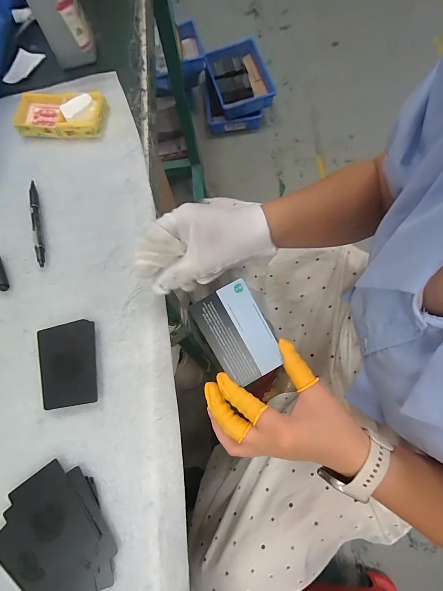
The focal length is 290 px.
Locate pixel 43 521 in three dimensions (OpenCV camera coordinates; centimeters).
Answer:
(-16.0, 20.5, 22.6)

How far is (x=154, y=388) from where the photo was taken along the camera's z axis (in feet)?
0.916

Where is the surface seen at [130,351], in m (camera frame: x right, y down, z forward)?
(-0.094, 0.066, 0.295)

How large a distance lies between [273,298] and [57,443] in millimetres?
350

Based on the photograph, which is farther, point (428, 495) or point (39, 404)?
point (39, 404)

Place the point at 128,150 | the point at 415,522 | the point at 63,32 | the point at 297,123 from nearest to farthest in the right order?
the point at 415,522 → the point at 128,150 → the point at 63,32 → the point at 297,123

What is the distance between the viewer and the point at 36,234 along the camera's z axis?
357 mm

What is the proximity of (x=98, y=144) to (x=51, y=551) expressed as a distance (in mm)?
449

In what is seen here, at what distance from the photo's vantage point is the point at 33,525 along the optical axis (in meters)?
0.225

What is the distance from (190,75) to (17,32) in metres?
1.059

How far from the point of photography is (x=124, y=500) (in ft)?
0.769

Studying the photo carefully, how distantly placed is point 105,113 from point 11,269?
0.762 ft

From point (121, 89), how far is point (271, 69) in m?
1.362

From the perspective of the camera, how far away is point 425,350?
0.226 m

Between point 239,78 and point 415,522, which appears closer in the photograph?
point 415,522

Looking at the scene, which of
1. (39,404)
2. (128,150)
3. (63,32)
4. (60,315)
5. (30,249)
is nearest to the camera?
(39,404)

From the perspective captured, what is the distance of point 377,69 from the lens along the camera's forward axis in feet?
4.986

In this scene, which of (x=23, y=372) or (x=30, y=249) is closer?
(x=23, y=372)

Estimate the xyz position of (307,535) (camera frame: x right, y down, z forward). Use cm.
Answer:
(11.2, 31.4, 30.8)

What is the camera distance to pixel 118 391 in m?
0.279

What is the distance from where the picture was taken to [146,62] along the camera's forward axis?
0.476 meters

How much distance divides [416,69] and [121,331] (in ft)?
5.776

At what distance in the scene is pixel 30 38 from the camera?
514 millimetres
